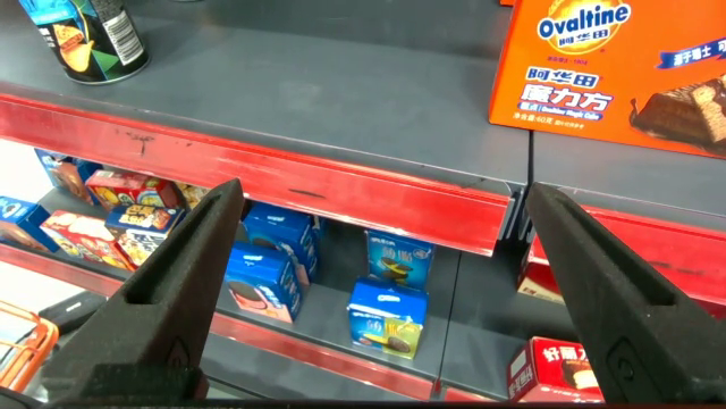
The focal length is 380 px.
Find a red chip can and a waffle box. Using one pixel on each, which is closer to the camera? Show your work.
Red chip can: at (86, 28), depth ≈ 27.4 cm
Waffle box: at (387, 307), depth ≈ 46.9 cm
Comparison: 27.4 < 46.9
Closer to the camera: red chip can
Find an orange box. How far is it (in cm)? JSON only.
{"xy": [610, 75], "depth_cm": 20.5}
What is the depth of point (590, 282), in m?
0.089
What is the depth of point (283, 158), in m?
0.245
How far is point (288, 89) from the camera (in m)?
0.288
